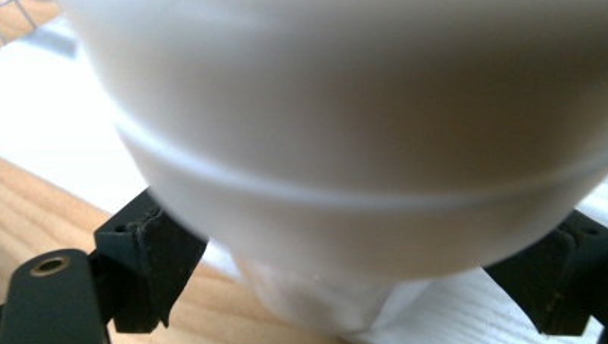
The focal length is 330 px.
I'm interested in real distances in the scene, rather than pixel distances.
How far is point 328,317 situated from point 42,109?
0.20 m

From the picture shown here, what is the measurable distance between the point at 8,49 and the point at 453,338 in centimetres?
32.5

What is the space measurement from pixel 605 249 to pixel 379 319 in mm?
59

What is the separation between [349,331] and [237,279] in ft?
0.20

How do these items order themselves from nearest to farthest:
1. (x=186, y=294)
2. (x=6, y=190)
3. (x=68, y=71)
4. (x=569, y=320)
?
(x=569, y=320)
(x=186, y=294)
(x=6, y=190)
(x=68, y=71)

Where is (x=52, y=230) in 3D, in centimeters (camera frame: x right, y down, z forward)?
(-12.6, 2.9, 16.4)

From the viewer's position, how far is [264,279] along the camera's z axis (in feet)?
0.42

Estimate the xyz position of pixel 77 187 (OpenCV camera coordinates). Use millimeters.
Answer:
(-110, 8, 160)

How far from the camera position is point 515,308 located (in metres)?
0.12

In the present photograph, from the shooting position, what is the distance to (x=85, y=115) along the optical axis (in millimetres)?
191

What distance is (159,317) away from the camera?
2.87 inches

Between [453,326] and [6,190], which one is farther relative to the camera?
[6,190]

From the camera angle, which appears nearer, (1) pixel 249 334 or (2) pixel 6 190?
(1) pixel 249 334

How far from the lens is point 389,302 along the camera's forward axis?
10.1 cm

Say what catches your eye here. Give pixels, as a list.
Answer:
- white bowl (352, 129)

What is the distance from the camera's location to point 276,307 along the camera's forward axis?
4.97 inches

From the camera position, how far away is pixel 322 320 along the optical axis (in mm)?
110

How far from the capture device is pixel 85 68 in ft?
0.71
